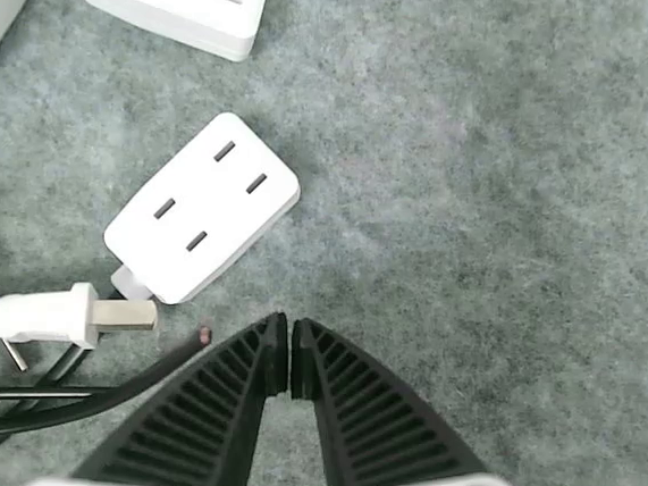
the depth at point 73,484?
73 mm
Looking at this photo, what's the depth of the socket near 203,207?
139 mm
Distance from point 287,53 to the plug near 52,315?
102 mm
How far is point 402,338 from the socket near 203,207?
72 mm
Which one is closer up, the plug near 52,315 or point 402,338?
the plug near 52,315
